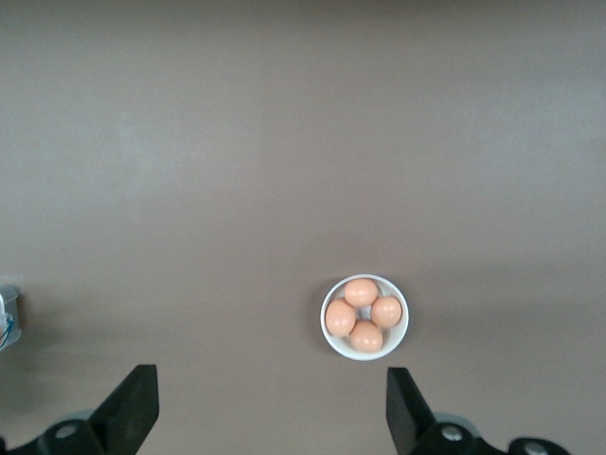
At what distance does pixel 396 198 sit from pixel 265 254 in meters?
0.205

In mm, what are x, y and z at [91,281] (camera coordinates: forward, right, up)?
(586, -321, -82)

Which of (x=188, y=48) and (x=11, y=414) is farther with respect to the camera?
(x=11, y=414)

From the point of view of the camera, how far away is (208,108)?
0.555 metres

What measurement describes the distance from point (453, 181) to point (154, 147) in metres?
0.431

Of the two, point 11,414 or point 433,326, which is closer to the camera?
point 433,326

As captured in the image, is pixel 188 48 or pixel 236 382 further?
pixel 236 382

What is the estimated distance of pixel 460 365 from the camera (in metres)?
0.577

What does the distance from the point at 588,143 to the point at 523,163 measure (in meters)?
0.092

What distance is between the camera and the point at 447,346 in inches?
22.63

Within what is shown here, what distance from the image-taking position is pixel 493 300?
56.7 cm

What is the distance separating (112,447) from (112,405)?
1.2 centimetres

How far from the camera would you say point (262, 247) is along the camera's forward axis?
1.873 feet

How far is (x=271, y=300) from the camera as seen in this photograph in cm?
57.8

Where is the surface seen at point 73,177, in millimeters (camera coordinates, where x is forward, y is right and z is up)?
(571, -339, 74)

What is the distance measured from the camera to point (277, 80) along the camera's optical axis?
548mm

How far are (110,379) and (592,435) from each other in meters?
0.738

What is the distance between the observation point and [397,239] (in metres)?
0.563

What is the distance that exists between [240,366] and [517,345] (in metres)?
0.414

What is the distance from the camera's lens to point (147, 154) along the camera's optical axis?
56.4 cm

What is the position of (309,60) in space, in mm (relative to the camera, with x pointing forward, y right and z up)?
(544, 9, 232)
